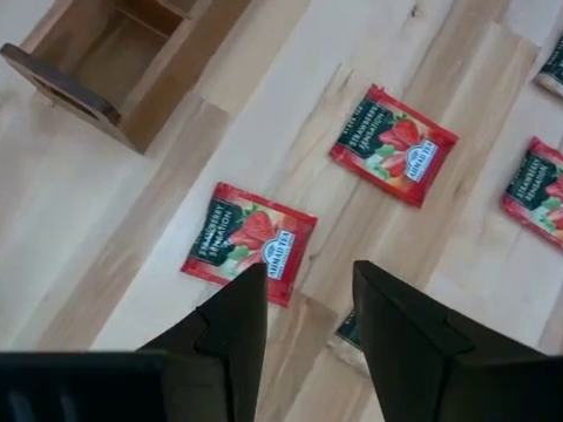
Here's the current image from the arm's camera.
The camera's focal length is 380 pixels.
Note to self: check how much farther the spot at (523,52) is from the camera than the spot at (287,383).
A. 10.3 centimeters
B. 1.5 centimeters
C. 2.8 centimeters
D. 5.4 centimeters
Answer:
D
quick q: the spot at (358,240) under 10 centimeters from the cam?
A. No
B. Yes
Answer:
A
Q: distance between the spot at (358,240) and the spot at (287,383)?
A. 10.6 centimeters
B. 25.3 centimeters
C. 16.4 centimeters
D. 6.9 centimeters
Answer:
A
Based on this photo, what's the distance between the spot at (393,56) and the spot at (523,52)?
A. 15.9 centimeters
B. 10.6 centimeters
Answer:
B
The spot at (249,88) — depth?
A. 27.8 centimeters
B. 19.7 centimeters
Answer:
A
What's the distance to the spot at (265,367) from the camera position?
A. 80.6 centimeters
B. 44.6 centimeters
C. 24.6 centimeters
Answer:
C
How far is the spot at (170,160) located from the spot at (249,88)?
A. 7.7 centimeters
B. 13.0 centimeters
Answer:
A
